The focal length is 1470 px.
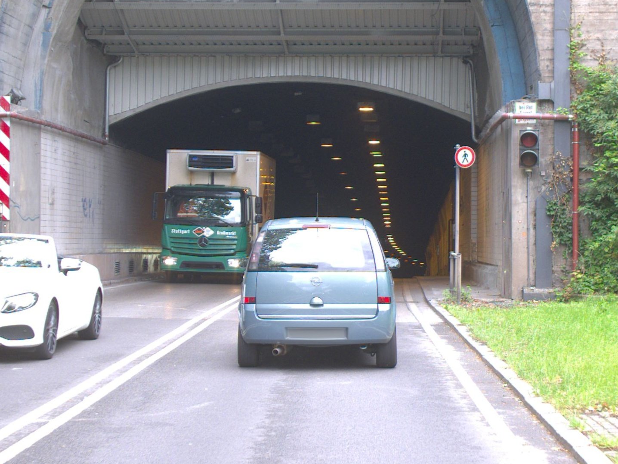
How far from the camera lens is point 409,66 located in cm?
3833

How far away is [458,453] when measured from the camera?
9.97 m

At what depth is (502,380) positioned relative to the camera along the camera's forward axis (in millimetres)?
14658

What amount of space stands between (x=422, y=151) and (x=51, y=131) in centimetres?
2617

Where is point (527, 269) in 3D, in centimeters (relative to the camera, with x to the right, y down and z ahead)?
(422, 73, 2855)

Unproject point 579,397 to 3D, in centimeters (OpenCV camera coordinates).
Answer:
(220, 134, 1201)

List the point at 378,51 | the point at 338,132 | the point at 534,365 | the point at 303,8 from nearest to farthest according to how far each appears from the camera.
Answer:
the point at 534,365, the point at 303,8, the point at 378,51, the point at 338,132

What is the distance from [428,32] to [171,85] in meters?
7.10

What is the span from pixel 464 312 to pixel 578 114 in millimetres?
5914

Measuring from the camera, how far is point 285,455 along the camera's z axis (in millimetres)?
9796

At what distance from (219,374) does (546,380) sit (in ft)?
11.5

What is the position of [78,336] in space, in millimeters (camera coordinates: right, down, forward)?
(-2695, 1211, 17169)

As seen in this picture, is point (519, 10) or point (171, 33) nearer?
point (519, 10)

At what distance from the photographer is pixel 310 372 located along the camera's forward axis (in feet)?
50.3

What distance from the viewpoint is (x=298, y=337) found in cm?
1422

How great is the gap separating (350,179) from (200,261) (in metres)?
41.9

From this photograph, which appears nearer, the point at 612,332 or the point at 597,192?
the point at 612,332

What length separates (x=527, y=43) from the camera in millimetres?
31047

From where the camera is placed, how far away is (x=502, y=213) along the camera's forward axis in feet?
118

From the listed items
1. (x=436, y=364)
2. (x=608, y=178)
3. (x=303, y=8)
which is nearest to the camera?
(x=436, y=364)

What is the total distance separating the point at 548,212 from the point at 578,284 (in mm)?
1506

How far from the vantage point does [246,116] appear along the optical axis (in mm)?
45234

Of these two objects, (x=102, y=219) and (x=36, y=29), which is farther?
(x=102, y=219)
